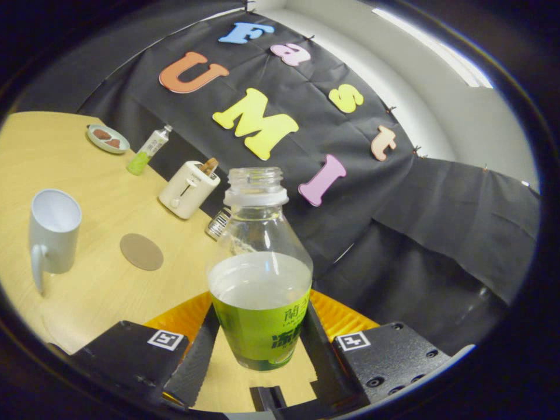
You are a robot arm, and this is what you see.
the cream toaster at pixel (x=189, y=188) depth value: 492 millimetres
depth at the round brown coaster at pixel (x=141, y=251): 292 millimetres
point (x=361, y=231) depth: 1045 millimetres
depth of point (x=263, y=235): 89 millimetres
range to point (x=295, y=201): 932 millimetres
est. distance the round brown coaster at pixel (x=141, y=251) to the cream toaster at pixel (x=189, y=188): 260 millimetres
which nearer point (x=144, y=226) or point (x=118, y=230): point (x=118, y=230)
real distance point (x=118, y=230) to point (x=144, y=226): 90 millimetres
